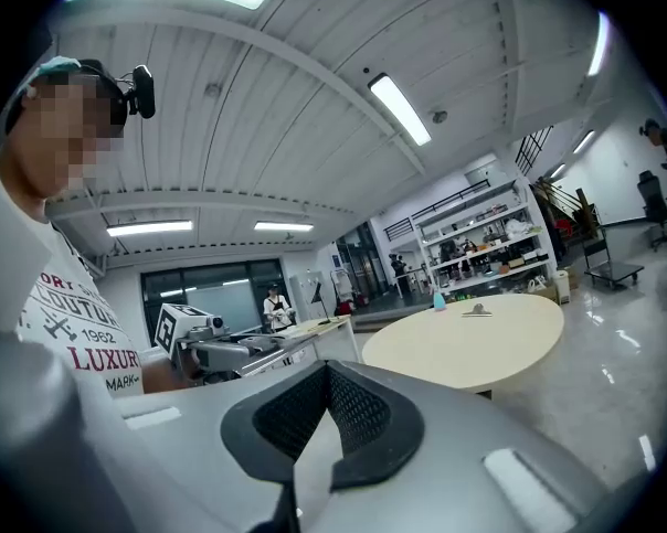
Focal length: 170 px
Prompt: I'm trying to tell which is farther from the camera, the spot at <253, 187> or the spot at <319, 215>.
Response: I think the spot at <319, 215>.

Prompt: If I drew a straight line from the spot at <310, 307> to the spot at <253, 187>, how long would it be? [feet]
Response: It comes to 9.9 feet.

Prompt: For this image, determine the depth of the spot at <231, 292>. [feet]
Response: About 11.8 feet.

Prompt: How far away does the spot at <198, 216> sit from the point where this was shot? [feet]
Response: 7.2 feet from the camera.

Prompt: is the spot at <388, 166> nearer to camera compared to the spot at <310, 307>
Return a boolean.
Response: true

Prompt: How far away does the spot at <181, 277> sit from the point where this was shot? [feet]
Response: Depth: 9.6 feet.

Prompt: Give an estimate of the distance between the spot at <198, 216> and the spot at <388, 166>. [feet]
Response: About 10.7 feet apart.

